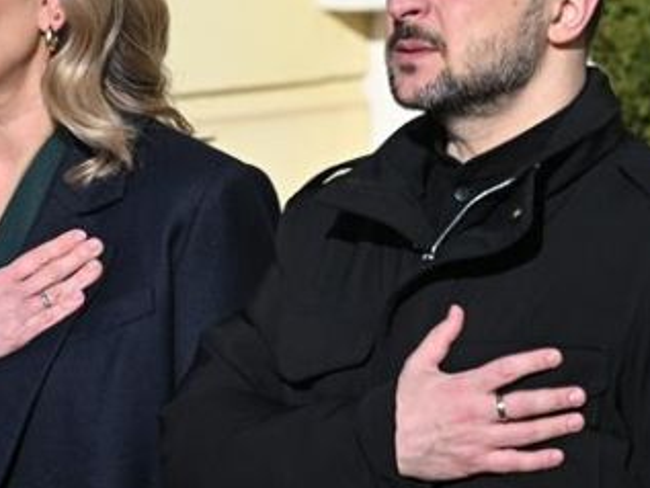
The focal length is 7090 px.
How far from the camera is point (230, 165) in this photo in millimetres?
9928

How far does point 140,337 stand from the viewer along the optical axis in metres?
9.71

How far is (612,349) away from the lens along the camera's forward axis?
28.2 feet

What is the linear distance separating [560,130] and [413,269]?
258 millimetres

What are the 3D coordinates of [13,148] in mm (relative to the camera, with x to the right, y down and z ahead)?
(-440, -135, 10013)

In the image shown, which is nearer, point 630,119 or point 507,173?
point 507,173

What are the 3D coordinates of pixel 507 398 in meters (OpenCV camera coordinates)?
(0.22, 0.18, 8.46)

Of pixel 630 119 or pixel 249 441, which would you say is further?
pixel 630 119

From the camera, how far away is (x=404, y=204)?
8.95 m

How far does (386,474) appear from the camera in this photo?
8.50 metres

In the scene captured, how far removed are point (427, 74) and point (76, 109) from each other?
1.14 meters

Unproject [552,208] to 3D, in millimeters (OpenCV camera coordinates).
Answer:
(283, -45, 8824)

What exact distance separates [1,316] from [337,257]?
2.30 ft

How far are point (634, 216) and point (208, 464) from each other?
2.03 feet

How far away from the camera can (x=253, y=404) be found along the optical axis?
900cm

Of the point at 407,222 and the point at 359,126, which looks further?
the point at 359,126

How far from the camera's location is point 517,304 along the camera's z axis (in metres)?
8.72

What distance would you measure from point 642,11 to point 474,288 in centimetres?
463

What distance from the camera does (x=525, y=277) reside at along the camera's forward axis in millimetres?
8740

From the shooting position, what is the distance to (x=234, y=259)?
32.2 feet

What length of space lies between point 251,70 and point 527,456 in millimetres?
6733
